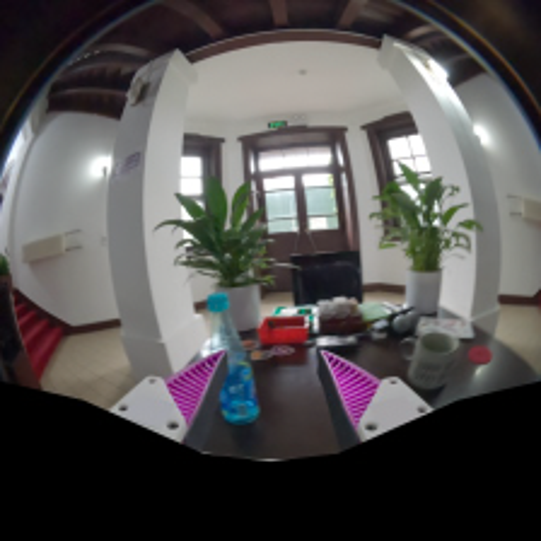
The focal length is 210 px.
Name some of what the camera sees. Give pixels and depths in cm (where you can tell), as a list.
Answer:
- dark table [291, 411]
- clear blue plastic water bottle [237, 387]
- red box [286, 332]
- clear cup [433, 353]
- dark-framed door [303, 189]: 454.1 cm

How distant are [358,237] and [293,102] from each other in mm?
3264

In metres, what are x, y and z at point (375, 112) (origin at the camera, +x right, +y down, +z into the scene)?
(2.385, -3.612, 3.332)

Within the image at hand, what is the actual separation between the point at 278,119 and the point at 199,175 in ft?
7.716

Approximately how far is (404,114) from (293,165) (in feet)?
9.706

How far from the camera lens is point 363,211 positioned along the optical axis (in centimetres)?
408.2

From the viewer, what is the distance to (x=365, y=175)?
12.899 feet

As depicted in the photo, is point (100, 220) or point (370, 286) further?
point (370, 286)

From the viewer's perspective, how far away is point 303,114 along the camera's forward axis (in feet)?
12.720

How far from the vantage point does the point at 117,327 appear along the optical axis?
300.5cm

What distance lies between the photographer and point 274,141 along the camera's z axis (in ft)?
14.058

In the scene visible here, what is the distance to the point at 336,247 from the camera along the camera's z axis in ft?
15.286

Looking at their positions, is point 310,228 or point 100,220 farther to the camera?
point 310,228

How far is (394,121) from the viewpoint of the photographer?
2984mm

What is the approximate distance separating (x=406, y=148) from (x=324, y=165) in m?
2.006

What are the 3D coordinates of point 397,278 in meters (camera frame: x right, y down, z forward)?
(2.711, 0.208, 3.986)

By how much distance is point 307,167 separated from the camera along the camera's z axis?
4409 mm
